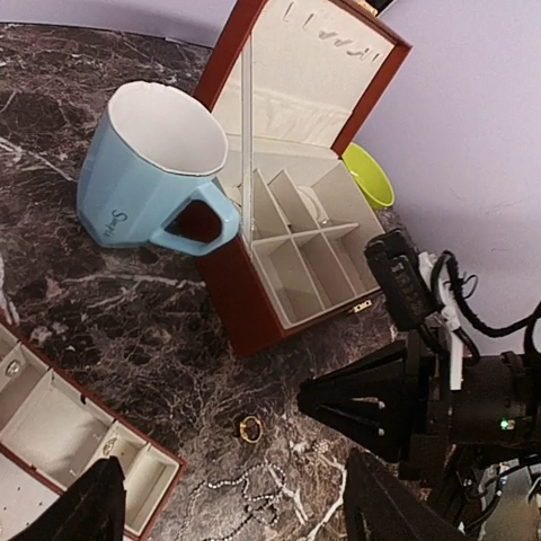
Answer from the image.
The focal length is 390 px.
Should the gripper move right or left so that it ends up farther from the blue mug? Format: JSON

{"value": "right"}

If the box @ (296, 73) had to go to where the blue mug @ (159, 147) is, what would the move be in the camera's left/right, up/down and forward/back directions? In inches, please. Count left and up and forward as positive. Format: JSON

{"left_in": 4.4, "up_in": -4.0, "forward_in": -2.9}

